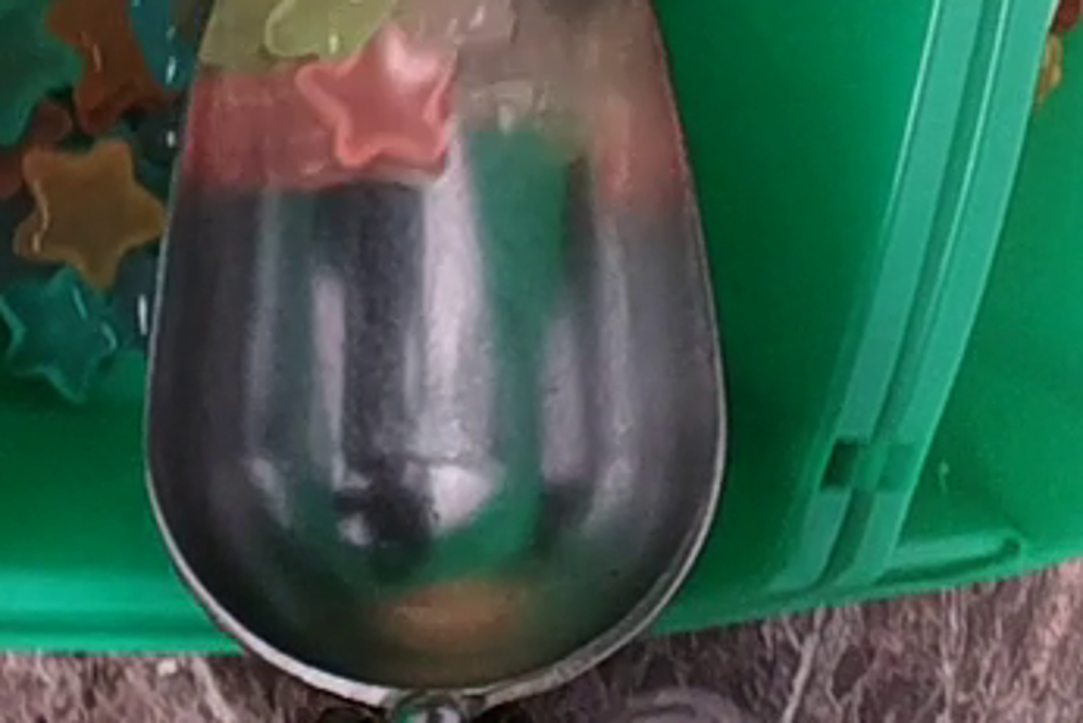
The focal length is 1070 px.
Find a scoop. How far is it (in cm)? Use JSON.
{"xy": [433, 402], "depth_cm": 9.1}
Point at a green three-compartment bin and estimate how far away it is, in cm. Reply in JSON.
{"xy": [1031, 333], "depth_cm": 21.3}
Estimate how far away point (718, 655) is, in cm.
23.7
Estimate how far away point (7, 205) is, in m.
0.131
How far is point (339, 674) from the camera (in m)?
0.086
